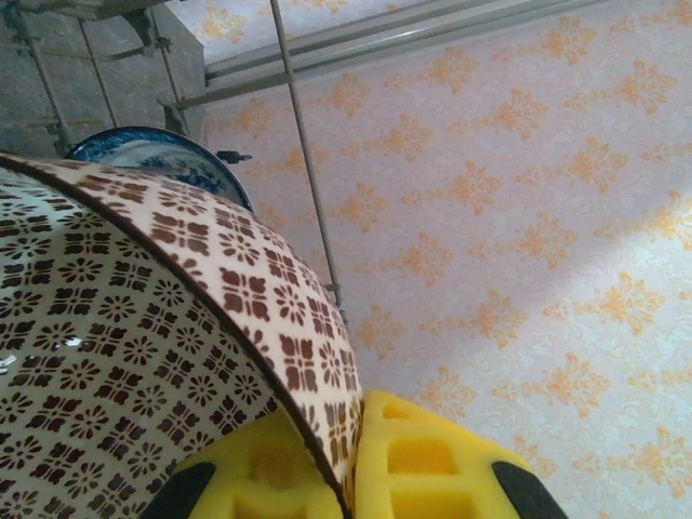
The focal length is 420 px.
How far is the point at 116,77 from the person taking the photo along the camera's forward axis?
346 mm

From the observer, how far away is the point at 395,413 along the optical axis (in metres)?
0.080

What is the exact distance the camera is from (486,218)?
450 millimetres

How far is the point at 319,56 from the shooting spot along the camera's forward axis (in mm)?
499

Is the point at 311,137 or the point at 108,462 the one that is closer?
the point at 108,462

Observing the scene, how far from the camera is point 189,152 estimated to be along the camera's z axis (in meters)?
0.231

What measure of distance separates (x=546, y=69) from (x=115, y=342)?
493 mm

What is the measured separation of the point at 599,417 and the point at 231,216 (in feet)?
1.444

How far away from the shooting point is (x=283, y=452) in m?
0.067

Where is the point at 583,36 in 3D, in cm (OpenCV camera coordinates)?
(25.3, -23.8, 45.4)

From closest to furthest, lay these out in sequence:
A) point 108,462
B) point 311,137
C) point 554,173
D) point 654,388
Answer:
point 108,462 → point 654,388 → point 554,173 → point 311,137

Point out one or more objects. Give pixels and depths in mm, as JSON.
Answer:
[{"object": "brown-and-white patterned ceramic bowl", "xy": [130, 358], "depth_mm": 131}]

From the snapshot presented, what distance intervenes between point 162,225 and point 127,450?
0.106 m

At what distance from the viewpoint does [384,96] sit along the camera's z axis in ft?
1.637

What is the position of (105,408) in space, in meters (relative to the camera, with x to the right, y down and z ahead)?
(-0.076, 0.047, 0.129)

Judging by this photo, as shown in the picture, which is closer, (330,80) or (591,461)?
(591,461)

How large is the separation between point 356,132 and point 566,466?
41.1cm

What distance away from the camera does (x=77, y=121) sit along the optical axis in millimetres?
298
